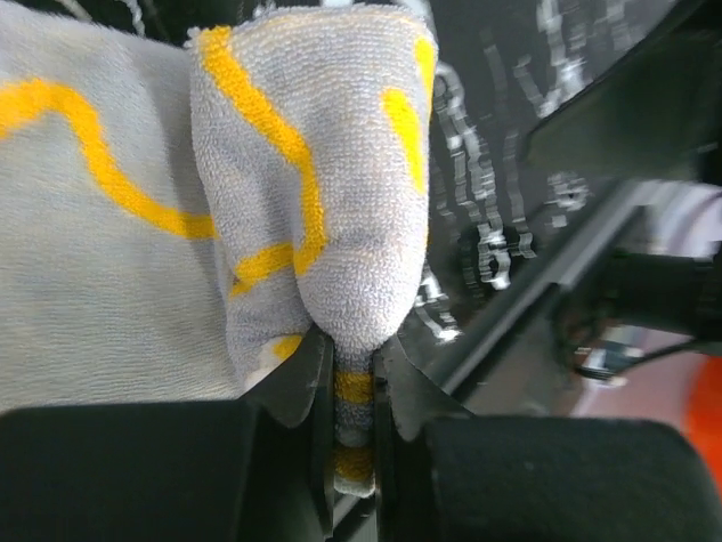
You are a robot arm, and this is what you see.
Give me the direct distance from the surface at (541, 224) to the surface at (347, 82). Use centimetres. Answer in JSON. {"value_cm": 24.2}
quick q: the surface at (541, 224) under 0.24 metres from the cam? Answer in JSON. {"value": false}
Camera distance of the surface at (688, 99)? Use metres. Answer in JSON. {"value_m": 0.163}
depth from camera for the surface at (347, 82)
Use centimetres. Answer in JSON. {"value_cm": 10.9}
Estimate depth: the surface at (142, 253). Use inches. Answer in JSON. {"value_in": 5.7}
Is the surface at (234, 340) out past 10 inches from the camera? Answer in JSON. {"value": false}
